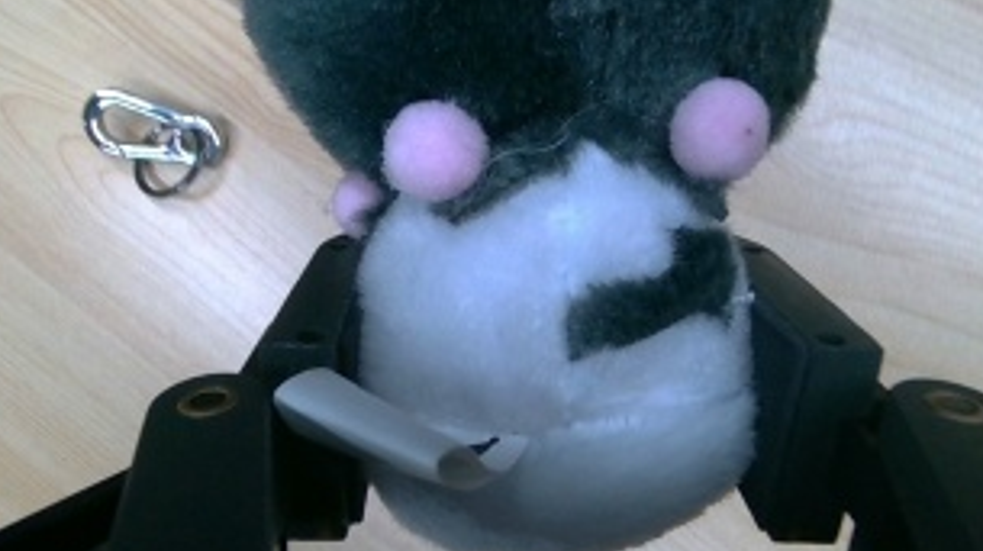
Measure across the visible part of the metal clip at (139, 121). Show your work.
True size: about 3.9 cm
Edge pixels: (107, 91), (194, 172)
Apparent size = sqrt((194 - 107)^2 + (172 - 91)^2) = 119 px
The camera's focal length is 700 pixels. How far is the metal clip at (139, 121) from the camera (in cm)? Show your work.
Distance = focal length * true size / apparent size = 700 * 3.9 / 119 = 22.9 cm
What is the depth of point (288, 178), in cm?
24.5
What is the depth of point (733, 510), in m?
0.222
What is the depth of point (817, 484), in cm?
7.7
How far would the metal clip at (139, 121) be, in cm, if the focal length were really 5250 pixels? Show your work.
Distance = focal length * true size / apparent size = 5250 * 3.9 / 119 = 172.1 cm
